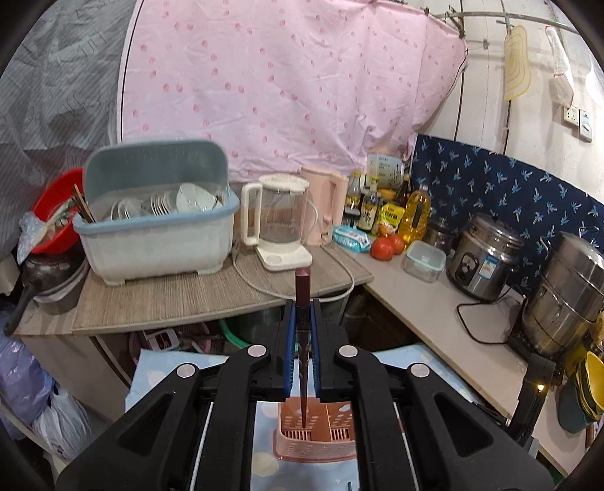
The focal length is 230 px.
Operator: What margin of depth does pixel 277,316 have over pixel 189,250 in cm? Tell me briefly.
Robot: Taking pixel 189,250 as the reference, pixel 277,316 is farther away by 25.9 centimetres.
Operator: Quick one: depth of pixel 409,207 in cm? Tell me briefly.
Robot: The range from the camera to pixel 409,207 is 84.8 centimetres.
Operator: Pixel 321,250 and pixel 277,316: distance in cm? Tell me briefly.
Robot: From pixel 321,250 to pixel 277,316 it is 25.8 centimetres.
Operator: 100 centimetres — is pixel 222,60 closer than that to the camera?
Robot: Yes
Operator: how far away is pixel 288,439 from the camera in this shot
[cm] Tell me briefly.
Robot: Pixel 288,439 is at a depth of 18.6 centimetres.
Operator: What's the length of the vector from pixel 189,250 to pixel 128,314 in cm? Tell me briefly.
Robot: In the real scene, pixel 189,250 and pixel 128,314 are separated by 20.5 centimetres, point to point.
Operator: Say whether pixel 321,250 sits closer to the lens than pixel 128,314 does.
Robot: No
